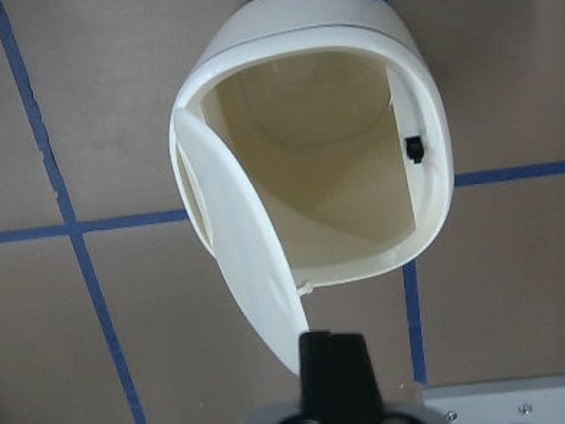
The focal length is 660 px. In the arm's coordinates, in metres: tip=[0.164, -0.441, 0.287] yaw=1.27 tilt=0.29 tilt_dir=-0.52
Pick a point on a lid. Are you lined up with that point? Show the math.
Lid: pixel (247, 252)
Where the gripper would land: (328, 63)
Gap right in the picture ≈ -0.030 m
Gap up in the picture ≈ -0.017 m
Picture right, in the arm's axes = (cos(yaw), sin(yaw)) = (cos(1.27), sin(1.27)) = (0.296, 0.955)
Picture up, in the arm's axes = (-sin(yaw), cos(yaw)) = (-0.955, 0.296)
Move = gap right × picture right + gap up × picture up = -0.030 × (0.296, 0.955) + (-0.017) × (-0.955, 0.296) = (0.007, -0.034) m
New position = tip + move = (0.164, -0.441) + (0.007, -0.034) = (0.171, -0.475) m
Length of the move = √(0.007² + (-0.034)²) = 0.035 m
Lined up (within 0.02 m)? 0.035 ≥ 0.02, so no
